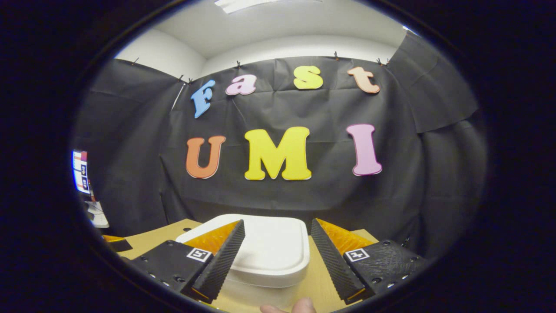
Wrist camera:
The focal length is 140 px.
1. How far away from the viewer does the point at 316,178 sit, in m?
~0.644 m
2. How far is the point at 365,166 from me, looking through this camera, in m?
~0.581 m
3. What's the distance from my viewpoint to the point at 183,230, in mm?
~556 mm
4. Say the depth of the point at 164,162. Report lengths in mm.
~775 mm
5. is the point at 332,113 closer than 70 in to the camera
yes
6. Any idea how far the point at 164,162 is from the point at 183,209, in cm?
~41.8 cm
